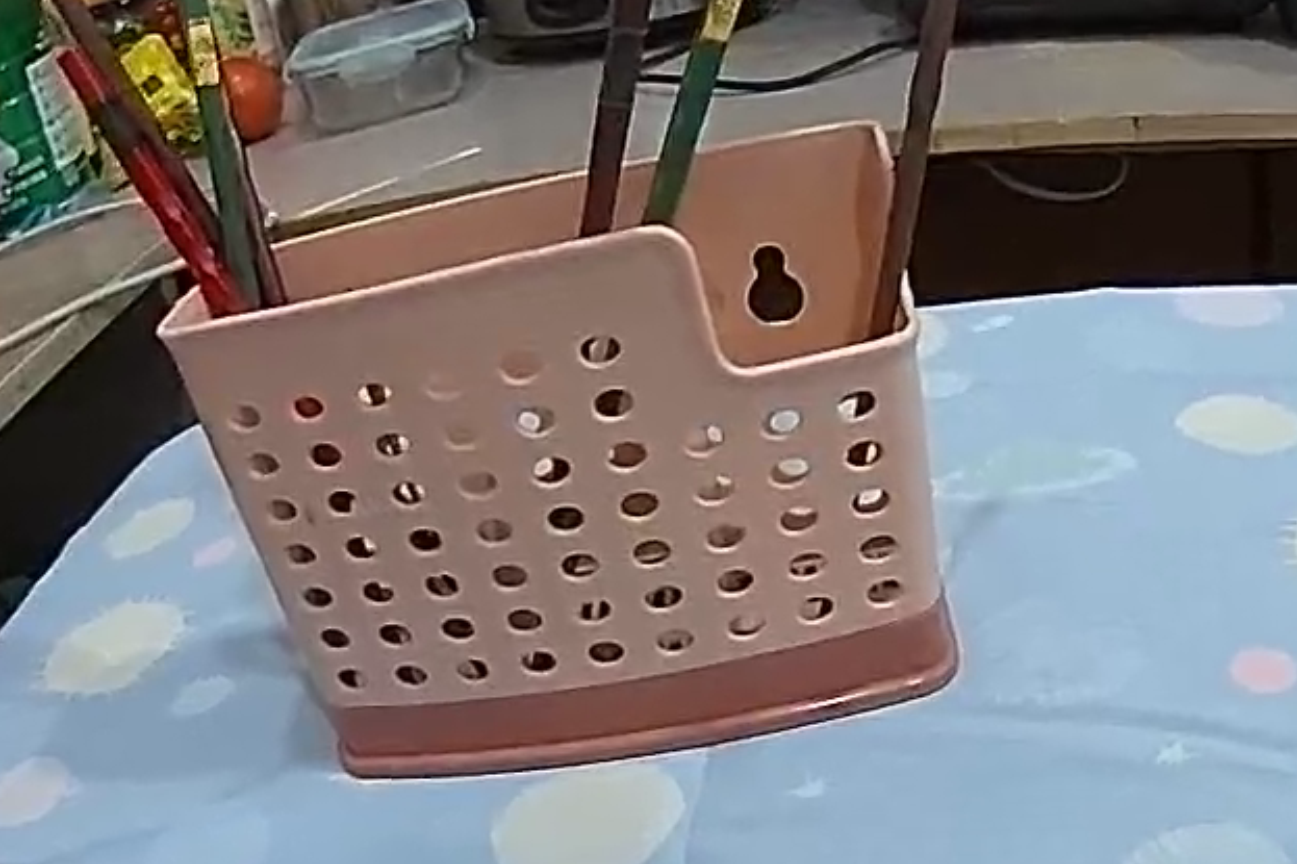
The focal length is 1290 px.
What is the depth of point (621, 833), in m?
0.333
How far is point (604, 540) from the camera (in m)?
0.324
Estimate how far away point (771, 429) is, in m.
0.312
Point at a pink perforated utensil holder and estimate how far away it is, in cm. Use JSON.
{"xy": [561, 500], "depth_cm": 31.5}
